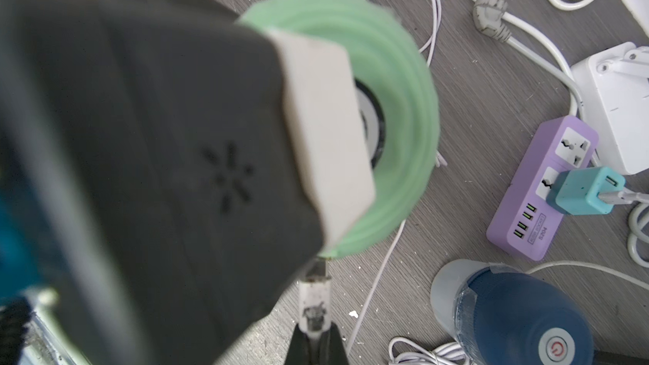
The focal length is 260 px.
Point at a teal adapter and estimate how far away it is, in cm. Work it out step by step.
Position in the image: (575, 189)
Opposite edges: (584, 168), (586, 214)
Size in the image = √((586 − 584)² + (214 − 168)²) = 46 px
Physical size ≈ 4.3 cm
Distance from the camera = focal length × physical size / size in the image = 260 × 4.3 / 46 = 24.3 cm
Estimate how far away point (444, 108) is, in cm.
31.3
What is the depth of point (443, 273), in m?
0.29
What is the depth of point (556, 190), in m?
0.28
